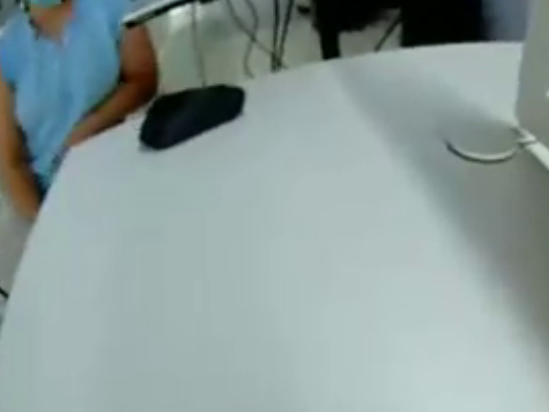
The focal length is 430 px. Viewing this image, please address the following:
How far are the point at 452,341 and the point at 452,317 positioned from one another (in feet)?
0.043

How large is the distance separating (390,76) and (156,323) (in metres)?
0.309

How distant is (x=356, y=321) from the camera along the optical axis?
0.183 meters

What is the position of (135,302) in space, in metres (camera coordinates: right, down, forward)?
(-0.080, 0.049, 0.232)

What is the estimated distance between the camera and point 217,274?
23.1 centimetres

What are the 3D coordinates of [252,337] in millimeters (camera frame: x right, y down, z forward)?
(-11, 59, 191)

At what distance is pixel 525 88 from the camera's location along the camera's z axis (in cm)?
25.3

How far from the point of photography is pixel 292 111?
372 millimetres

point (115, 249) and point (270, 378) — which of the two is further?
point (115, 249)

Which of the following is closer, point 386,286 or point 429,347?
point 429,347

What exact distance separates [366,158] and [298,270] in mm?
106

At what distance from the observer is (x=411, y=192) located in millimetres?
246

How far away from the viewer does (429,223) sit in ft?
0.728

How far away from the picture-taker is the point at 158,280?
24.1 centimetres

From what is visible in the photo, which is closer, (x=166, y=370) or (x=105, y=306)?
(x=166, y=370)

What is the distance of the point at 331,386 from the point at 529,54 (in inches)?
9.39

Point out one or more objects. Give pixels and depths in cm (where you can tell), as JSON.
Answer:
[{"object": "blue shirt", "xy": [72, 47]}, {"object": "flat round disc", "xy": [484, 141], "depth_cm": 27.6}, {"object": "mouse", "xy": [194, 113], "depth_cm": 37.7}]

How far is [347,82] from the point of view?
0.404m
